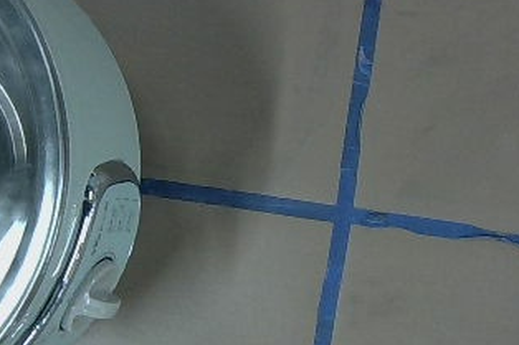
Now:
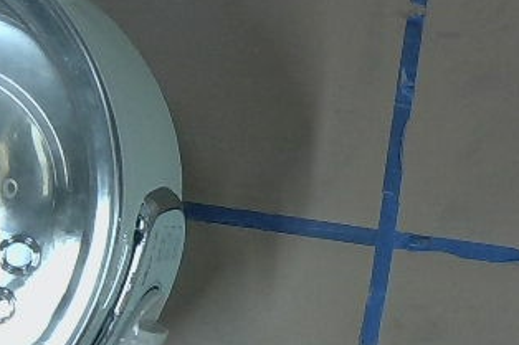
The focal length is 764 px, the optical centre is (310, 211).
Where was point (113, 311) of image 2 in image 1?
[62, 279]
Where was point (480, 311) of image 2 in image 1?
[436, 286]
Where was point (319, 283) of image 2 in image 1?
[278, 258]
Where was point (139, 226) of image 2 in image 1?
[88, 197]
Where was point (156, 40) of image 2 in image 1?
[117, 18]
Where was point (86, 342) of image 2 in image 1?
[35, 308]
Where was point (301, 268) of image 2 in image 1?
[260, 243]
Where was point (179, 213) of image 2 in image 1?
[133, 186]
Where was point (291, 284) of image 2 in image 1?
[251, 259]
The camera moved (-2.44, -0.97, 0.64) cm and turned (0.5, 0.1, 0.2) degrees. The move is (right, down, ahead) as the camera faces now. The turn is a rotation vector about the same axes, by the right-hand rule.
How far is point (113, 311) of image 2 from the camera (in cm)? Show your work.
Same point in image 1: (62, 279)
Lens distortion: small
With the camera's turn undone = (62, 279) rotated by (-0.5, -0.1, -0.2) degrees = (61, 287)
Parallax in x = 61 − 113 = -52 px
Pixels from centre = 61 − 310 = -249 px
Depth = (focal length × move right − pixels from centre × move ahead) / parallax = (764 × (-2.44) − (-249) × 0.64) / (-52) = (-1864.16 − (-159.36)) / (-52) = -1704.8 / (-52) = 32.8 cm
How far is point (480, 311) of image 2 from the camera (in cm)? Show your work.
Same point in image 1: (436, 286)
Lens distortion: small
With the camera's turn undone = (436, 286) rotated by (-0.5, -0.1, -0.2) degrees = (435, 292)
Parallax in x = 435 − 480 = -45 px
Pixels from centre = 435 − 310 = 125 px
Depth = (focal length × move right − pixels from centre × move ahead) / parallax = (764 × (-2.44) − 125 × 0.64) / (-45) = (-1864.16 − 80) / (-45) = -1944.16 / (-45) = 43.2 cm
